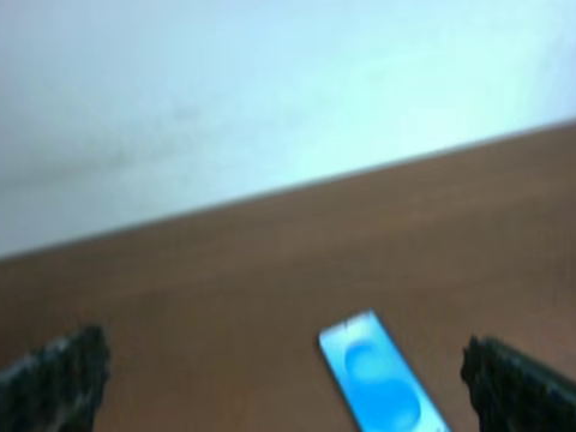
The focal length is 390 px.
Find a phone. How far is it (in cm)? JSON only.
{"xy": [387, 397], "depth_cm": 39.2}
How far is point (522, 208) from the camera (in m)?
0.549
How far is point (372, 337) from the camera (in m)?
0.440
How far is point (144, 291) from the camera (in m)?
0.546
